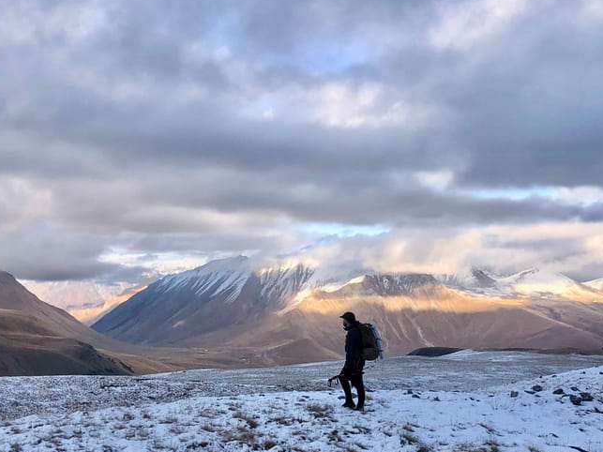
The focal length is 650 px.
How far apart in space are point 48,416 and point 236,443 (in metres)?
7.83

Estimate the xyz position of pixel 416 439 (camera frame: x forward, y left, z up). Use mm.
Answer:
(17421, -3166, -5852)

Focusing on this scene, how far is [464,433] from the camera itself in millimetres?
18162

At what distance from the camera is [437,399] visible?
921 inches

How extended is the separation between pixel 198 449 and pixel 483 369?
5860cm

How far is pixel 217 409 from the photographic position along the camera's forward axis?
20796 mm

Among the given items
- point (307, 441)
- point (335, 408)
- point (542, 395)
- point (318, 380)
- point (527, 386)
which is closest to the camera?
point (307, 441)

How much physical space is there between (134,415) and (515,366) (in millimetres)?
64107

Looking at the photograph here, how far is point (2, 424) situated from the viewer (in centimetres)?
2005

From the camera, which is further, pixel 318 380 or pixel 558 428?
pixel 318 380

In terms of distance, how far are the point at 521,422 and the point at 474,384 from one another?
31.0m

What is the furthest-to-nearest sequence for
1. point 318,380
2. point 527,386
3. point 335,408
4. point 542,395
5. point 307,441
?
point 318,380 > point 527,386 > point 542,395 > point 335,408 > point 307,441

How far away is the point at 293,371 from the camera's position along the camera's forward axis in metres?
73.3

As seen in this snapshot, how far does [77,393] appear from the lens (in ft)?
118

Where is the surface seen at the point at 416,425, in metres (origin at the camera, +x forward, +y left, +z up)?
(18.75, -3.41, -5.88)

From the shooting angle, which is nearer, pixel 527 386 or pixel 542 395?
pixel 542 395

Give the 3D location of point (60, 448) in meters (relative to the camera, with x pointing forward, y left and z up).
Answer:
(16.22, 5.85, -5.45)

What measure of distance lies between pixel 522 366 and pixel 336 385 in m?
43.1

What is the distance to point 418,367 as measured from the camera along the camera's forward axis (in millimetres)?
72355

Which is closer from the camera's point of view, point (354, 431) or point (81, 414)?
point (354, 431)

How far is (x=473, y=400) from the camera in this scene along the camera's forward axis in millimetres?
23354

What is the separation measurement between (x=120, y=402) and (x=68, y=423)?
41.1ft

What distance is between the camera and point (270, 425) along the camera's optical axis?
18.6 meters
